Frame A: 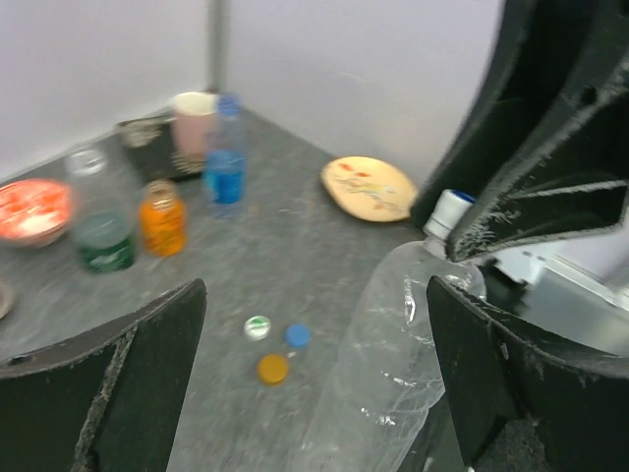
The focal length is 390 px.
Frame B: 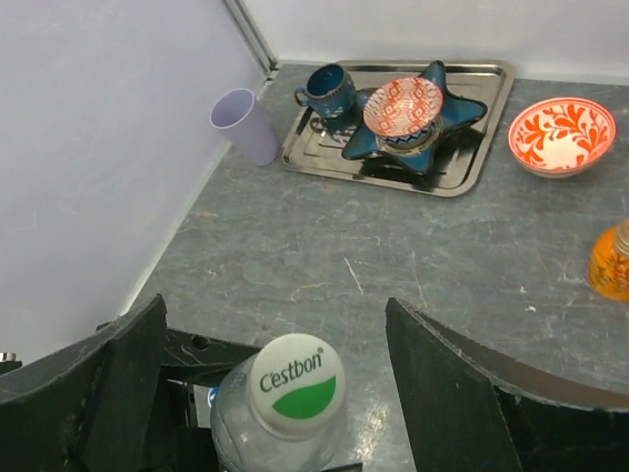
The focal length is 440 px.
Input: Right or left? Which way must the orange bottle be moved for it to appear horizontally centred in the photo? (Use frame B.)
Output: left
